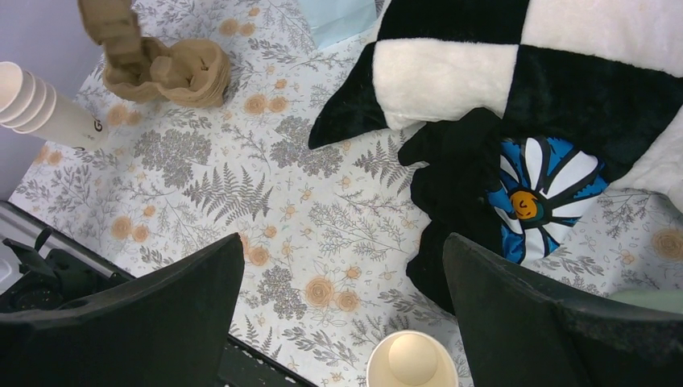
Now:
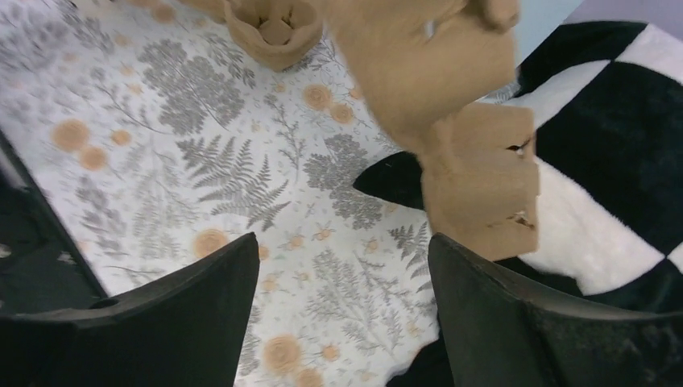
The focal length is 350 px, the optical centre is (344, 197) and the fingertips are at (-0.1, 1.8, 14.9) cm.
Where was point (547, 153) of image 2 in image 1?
[393, 32]
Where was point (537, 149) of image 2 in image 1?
[385, 34]
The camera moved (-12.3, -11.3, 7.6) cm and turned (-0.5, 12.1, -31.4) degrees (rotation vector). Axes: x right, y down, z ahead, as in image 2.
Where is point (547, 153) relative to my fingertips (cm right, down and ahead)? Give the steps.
Match in image 1: (393, 32)
Lens distortion: small
Corrected for the turn = (393, 32) rotated by (0.5, -12.1, 31.4) degrees = (400, 63)
Shift in x = 400 - 547 = -147 px
Pixels from centre = 400 - 344 = 56 px
Depth = (focal length * move right - pixels from centre * move ahead) / shift = (350 * (-12.3) - 56 * 7.6) / (-147) = (-4305 - 425.6) / (-147) = -4730.6 / (-147) = 32.2 cm
Right of the camera = (x - centre x) * depth / focal length = (547 - 344) * 32.2 / 350 = 18.7 cm
Down from the camera = (y - centre y) * depth / focal length = (153 - 197) * 32.2 / 350 = -4.0 cm
Offset = (right, down, depth) - fingertips = (18.7, -4.0, 32.2) - (-0.1, 1.8, 14.9) = (18.8, -5.8, 17.3) cm
Between the fingers? no
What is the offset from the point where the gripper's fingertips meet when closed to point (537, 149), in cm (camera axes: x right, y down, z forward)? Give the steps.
Match in image 1: (385, 34)
Lens distortion: small
Corrected for the turn = (385, 34) rotated by (0.5, -12.1, 31.4) degrees = (392, 60)
Shift in x = 392 - 537 = -145 px
Pixels from centre = 392 - 344 = 48 px
Depth = (focal length * move right - pixels from centre * move ahead) / shift = (350 * (-12.3) - 48 * 7.6) / (-145) = (-4305 - 364.8) / (-145) = -4669.8 / (-145) = 32.2 cm
Right of the camera ~ 18.0 cm
Down from the camera ~ -4.4 cm
Offset = (right, down, depth) - fingertips = (18.0, -4.4, 32.2) - (-0.1, 1.8, 14.9) = (18.1, -6.2, 17.3) cm
Between the fingers? no
